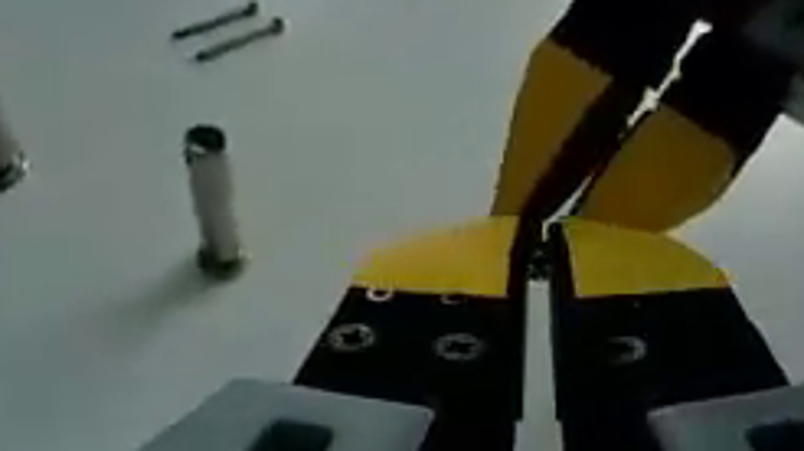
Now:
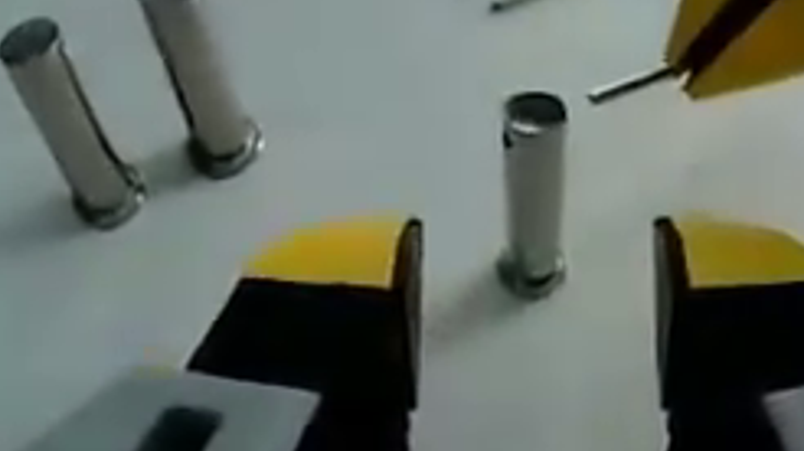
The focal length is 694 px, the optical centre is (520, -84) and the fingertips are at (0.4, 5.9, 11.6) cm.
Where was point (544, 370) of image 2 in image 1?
[239, 336]
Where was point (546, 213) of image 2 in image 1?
[222, 214]
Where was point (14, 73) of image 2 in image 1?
out of view
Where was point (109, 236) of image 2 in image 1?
out of view
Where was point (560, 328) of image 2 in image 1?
[245, 303]
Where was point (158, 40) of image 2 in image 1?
out of view
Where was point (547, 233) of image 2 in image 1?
[226, 229]
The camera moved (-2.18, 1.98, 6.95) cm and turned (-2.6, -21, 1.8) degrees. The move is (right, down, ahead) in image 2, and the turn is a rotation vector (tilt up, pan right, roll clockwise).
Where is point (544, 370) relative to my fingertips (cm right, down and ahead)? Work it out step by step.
Match in image 1: (239, 336)
Lens distortion: too large to triangulate
Estimated depth ≈ 14.1 cm
Right of the camera ≈ 0.6 cm
Down from the camera ≈ 10.9 cm
Offset = (right, down, depth) − fingertips = (0.6, 10.9, 14.1) − (0.4, 5.9, 11.6) = (0.2, 5.0, 2.5) cm
Is that point where the fingertips would close? no
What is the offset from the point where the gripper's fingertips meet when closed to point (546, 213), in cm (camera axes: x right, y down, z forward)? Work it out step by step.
Match in image 1: (222, 214)
Lens distortion: too large to triangulate
Estimated depth ≈ 14.7 cm
Right of the camera ≈ 0.6 cm
Down from the camera ≈ 6.7 cm
Offset = (right, down, depth) − fingertips = (0.6, 6.7, 14.7) − (0.4, 5.9, 11.6) = (0.2, 0.8, 3.1) cm
Is that point where the fingertips would close? no
